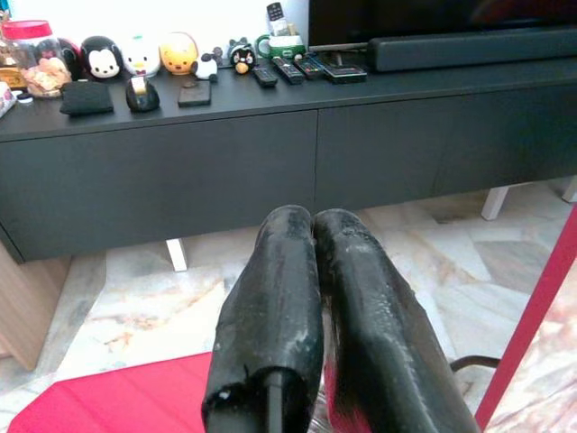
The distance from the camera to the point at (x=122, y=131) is 30.9 inches.
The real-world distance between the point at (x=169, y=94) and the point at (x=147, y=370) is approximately 26.3 inches.
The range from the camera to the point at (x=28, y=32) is 32.0 inches.
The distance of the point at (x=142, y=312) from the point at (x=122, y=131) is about 21.3 inches.
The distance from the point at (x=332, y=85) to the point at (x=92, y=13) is 26.2 inches.
